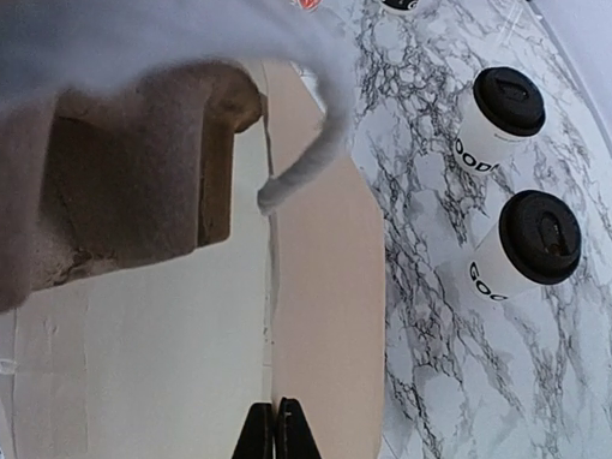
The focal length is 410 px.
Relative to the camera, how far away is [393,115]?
0.512 m

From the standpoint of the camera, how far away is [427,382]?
0.378 m

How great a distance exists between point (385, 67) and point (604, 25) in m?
0.428

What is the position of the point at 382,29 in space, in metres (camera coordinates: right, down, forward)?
(0.124, -0.309, 0.589)

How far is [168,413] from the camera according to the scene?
20.6 cm

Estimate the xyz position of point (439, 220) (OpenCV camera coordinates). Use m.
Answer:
(0.152, -0.009, 0.454)

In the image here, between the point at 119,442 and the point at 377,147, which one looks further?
the point at 377,147

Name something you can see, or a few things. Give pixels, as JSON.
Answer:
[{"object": "bag wall", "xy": [322, 286]}]

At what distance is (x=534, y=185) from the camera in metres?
0.488

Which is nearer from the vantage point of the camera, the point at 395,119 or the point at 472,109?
the point at 472,109

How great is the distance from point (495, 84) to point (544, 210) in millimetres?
146

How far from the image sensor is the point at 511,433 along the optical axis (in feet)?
1.177

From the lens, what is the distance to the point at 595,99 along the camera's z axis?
581 mm

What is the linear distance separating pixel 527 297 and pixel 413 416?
0.616ft

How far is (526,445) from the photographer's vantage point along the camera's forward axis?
0.353 meters

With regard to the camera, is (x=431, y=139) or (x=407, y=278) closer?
(x=407, y=278)

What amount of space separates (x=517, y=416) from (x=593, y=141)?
1.429ft

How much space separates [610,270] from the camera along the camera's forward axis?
44.5 centimetres
